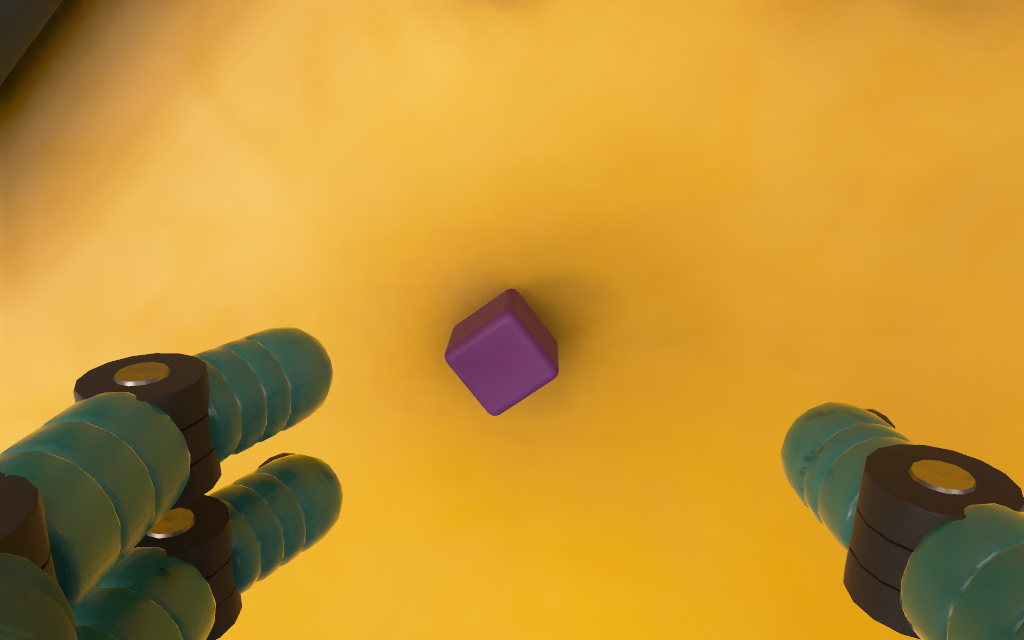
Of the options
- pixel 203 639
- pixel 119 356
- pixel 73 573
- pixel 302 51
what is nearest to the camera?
pixel 73 573

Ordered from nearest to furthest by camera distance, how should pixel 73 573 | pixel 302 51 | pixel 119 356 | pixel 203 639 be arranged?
1. pixel 73 573
2. pixel 203 639
3. pixel 302 51
4. pixel 119 356

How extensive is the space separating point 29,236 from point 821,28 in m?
0.172

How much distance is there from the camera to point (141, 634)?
9.2 centimetres

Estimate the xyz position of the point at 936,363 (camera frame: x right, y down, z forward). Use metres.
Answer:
(0.095, 0.010, 0.173)

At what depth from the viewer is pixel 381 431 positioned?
0.185 metres

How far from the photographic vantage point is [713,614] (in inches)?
7.82

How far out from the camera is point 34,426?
0.617 feet

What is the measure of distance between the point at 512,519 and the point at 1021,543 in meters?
0.122

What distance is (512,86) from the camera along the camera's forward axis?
0.515ft

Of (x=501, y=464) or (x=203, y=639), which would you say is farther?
(x=501, y=464)

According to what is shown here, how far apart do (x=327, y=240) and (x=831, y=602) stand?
0.499 ft

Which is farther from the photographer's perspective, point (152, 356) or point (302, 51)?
point (302, 51)

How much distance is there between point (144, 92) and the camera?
0.160m

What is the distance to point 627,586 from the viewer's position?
19.7cm

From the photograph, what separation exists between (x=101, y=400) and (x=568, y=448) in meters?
0.112

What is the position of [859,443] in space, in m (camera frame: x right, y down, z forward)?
(0.049, 0.018, 0.110)

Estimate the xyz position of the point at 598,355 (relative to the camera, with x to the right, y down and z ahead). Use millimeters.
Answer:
(20, 8, 176)

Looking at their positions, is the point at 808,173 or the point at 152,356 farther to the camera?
the point at 808,173

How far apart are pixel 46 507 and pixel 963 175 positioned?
168 millimetres

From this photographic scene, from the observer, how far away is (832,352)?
0.173 m

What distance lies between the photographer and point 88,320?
0.585ft

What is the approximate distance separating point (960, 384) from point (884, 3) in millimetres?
85
